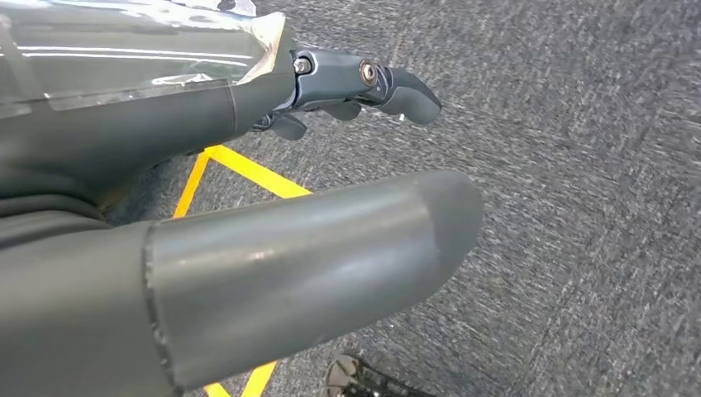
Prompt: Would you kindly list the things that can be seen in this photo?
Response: In view are dark grey robotic fingers, a clear plastic covering on part of the hand, yellow lines, a grey carpet and a dark object at the bottom edge.

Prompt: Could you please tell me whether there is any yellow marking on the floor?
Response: Yes, there are yellow lines on the floor.

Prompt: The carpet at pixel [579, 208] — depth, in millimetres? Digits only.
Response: 428

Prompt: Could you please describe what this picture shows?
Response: The picture shows a close view of a dark grey robotic hand, partly covered in clear plastic, above a grey carpeted floor with yellow lines on it.

